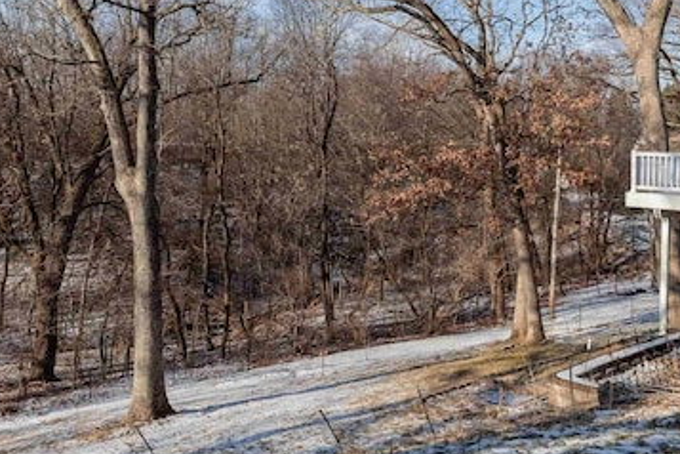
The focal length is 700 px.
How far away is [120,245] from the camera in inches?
703

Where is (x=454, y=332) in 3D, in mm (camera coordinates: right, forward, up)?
(2992, 18104, -2731)

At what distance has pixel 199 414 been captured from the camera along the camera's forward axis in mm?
9815

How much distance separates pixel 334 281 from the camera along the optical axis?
73.3 ft

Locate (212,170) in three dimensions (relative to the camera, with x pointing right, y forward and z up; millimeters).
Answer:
(-3591, 20129, 1622)

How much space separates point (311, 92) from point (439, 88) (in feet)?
24.1

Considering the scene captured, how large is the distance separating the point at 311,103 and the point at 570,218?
11.2m

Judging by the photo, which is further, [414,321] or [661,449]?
[414,321]

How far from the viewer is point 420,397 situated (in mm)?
9114

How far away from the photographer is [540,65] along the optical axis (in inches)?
616

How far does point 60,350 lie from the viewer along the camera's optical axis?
59.4 ft

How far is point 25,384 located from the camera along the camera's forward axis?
48.1 feet

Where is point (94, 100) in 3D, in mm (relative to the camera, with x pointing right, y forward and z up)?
(-5357, 15649, 2801)

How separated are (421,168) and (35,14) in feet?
32.0

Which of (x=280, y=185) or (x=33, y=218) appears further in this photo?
(x=280, y=185)

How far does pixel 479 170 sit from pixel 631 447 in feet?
31.1

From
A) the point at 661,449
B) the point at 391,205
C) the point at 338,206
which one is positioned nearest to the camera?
the point at 661,449

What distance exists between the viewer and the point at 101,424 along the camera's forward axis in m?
9.92

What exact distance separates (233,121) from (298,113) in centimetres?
203

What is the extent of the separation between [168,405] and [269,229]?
36.9 ft

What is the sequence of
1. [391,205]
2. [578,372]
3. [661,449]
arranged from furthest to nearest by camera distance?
[391,205] → [578,372] → [661,449]

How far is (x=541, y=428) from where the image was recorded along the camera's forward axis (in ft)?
17.8

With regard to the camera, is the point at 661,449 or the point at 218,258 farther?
the point at 218,258
